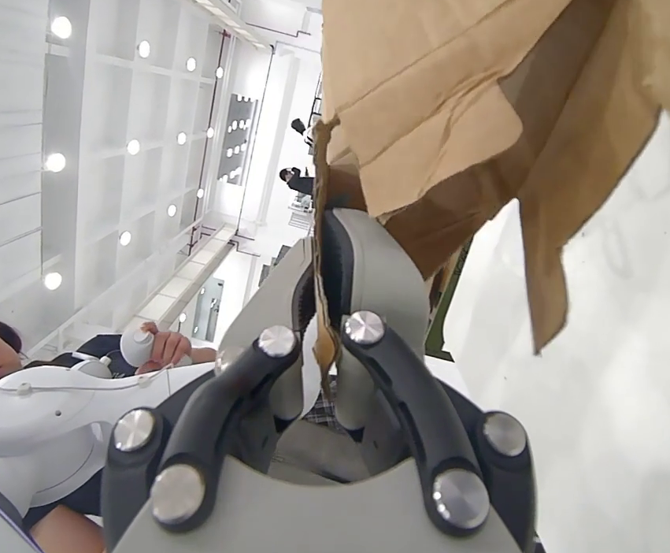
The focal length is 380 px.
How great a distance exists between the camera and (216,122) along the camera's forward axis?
6.077 metres

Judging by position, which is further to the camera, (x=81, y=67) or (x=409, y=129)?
(x=81, y=67)

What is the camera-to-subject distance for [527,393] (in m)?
0.392

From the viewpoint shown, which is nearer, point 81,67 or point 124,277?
point 81,67

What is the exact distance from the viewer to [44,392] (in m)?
0.413

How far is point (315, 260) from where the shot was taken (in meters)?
0.114

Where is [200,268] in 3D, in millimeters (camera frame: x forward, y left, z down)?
(6135, 2193, -161)

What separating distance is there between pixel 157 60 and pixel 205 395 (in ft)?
19.959

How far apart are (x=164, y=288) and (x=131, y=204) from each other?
1470 millimetres

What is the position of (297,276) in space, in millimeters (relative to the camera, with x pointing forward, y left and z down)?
(109, 11, -1)

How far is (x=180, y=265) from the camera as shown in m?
6.268

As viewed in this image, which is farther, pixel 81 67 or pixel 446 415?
pixel 81 67

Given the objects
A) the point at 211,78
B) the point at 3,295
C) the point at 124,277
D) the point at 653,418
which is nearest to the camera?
the point at 653,418

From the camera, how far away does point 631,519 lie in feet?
0.836

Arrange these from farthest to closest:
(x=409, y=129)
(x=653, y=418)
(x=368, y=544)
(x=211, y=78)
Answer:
(x=211, y=78), (x=653, y=418), (x=409, y=129), (x=368, y=544)

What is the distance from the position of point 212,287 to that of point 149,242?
117.7cm

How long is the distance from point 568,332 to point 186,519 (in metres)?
0.374

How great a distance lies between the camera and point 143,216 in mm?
5362

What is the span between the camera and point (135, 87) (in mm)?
4595

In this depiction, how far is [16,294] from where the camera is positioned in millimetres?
3832

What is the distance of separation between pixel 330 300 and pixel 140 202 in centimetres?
592.6

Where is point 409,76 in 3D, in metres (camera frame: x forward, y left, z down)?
(0.098, -0.021, -0.056)

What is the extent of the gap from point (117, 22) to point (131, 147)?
151.6 cm
